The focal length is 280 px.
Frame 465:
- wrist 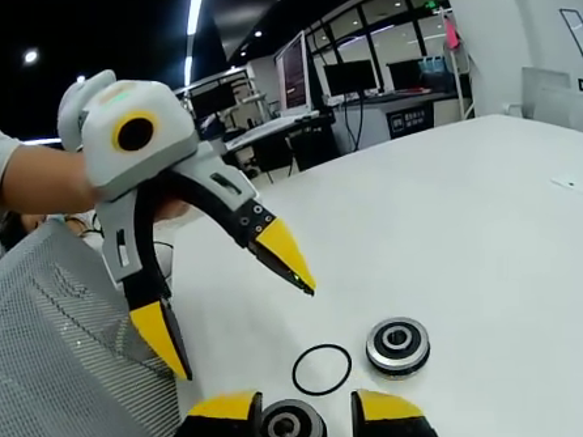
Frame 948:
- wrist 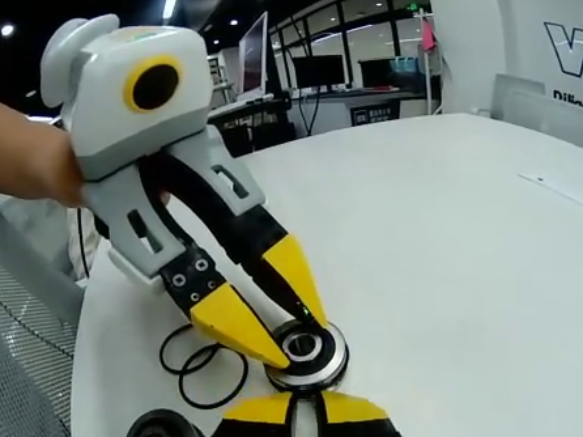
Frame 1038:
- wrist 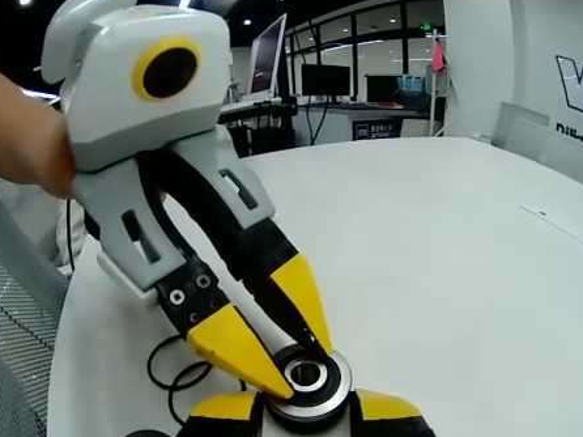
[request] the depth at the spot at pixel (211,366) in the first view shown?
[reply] 20.2 centimeters
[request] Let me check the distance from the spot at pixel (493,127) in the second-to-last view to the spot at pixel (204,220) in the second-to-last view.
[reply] 85.6 centimeters
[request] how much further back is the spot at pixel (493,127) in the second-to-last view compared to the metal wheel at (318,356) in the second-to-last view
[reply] 52.0 centimeters
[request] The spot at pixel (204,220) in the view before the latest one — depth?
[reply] 14.7 centimeters
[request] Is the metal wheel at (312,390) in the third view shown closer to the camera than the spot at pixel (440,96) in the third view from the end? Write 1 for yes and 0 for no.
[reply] 1
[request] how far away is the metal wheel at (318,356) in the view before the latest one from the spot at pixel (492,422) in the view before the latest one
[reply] 9.3 centimeters
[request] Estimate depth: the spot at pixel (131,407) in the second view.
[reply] 11.3 centimeters
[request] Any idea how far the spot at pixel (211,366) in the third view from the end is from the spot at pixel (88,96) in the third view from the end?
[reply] 22.9 centimeters
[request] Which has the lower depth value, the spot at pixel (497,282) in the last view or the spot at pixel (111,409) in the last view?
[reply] The spot at pixel (111,409) in the last view
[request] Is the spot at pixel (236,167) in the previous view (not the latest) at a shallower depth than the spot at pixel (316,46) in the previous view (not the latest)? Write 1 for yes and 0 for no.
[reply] 1
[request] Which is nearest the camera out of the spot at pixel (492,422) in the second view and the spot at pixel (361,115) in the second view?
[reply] The spot at pixel (492,422) in the second view
